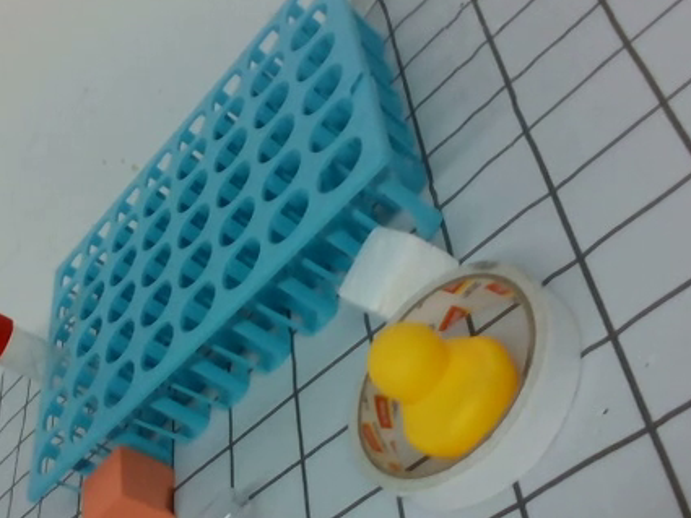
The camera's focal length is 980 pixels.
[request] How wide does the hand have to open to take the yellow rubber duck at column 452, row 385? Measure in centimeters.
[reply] About 3.9cm, judging by the image.
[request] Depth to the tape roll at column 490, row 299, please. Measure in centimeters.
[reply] Close to 36.0cm.
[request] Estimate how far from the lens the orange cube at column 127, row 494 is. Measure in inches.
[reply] The camera is 18.3in from the orange cube at column 127, row 494.
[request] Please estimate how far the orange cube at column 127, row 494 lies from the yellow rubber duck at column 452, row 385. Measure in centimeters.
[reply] ~19.0cm
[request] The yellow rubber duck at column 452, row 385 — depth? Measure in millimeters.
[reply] Close to 328mm.
